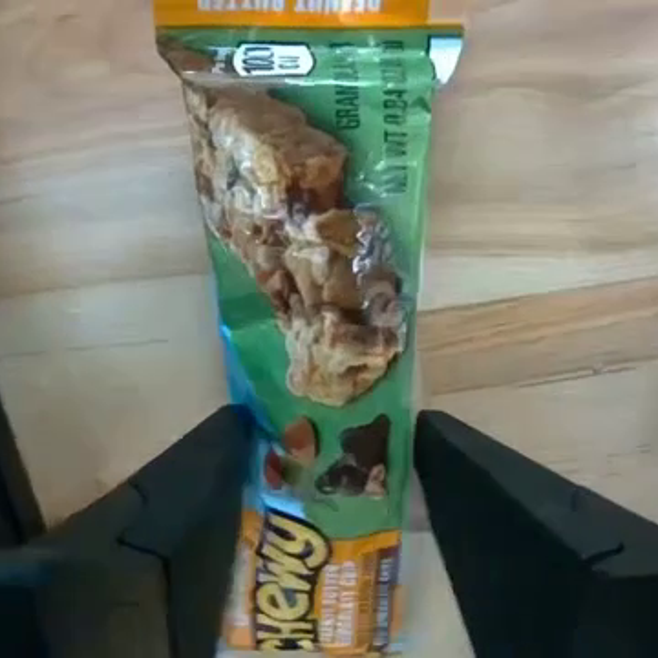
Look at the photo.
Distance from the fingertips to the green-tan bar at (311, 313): 31 mm.
